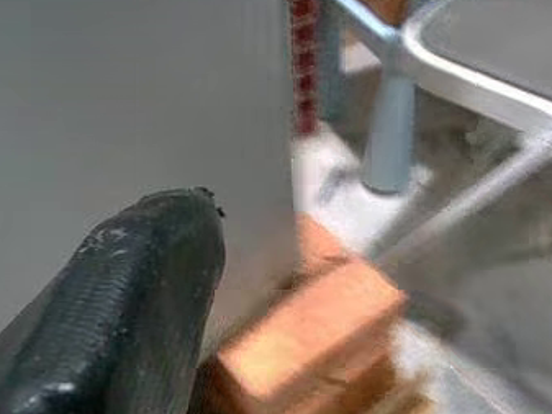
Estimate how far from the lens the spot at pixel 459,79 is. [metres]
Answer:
0.712 metres.
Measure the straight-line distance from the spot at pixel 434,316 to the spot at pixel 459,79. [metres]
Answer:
0.391 metres.
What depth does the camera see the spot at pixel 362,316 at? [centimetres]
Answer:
75.2 centimetres.
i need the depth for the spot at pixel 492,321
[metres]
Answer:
0.947 metres.
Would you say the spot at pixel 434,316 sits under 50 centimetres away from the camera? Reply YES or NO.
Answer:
NO.
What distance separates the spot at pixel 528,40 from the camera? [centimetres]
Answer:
74.5 centimetres.
